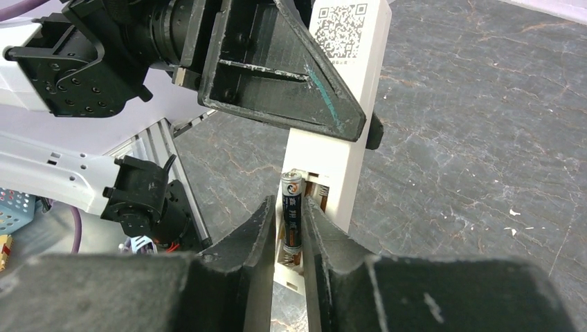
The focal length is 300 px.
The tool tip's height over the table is 26.0 centimeters.
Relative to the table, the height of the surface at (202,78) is 30.5 centimeters.
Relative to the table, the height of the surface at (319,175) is 26.9 centimeters.
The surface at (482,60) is 0.0 centimeters above the table.
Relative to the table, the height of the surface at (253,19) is 31.4 centimeters.
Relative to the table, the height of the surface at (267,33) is 31.0 centimeters.
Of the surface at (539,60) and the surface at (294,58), the surface at (539,60) is lower.
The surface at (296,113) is 29.0 centimeters above the table.
